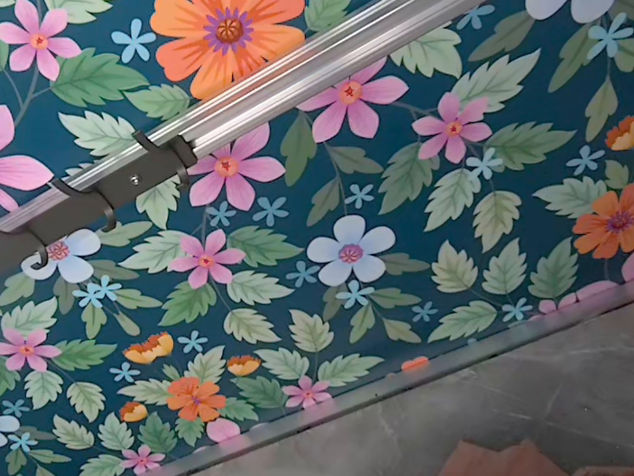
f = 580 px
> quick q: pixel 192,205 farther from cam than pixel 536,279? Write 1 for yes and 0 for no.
0
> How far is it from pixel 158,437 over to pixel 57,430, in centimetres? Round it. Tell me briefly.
Straight line: 13 cm.
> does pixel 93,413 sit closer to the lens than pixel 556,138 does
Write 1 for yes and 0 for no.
0
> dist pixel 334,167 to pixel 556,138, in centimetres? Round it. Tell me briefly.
They're about 20 cm apart.
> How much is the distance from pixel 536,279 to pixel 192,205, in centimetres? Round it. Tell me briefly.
approx 38 cm
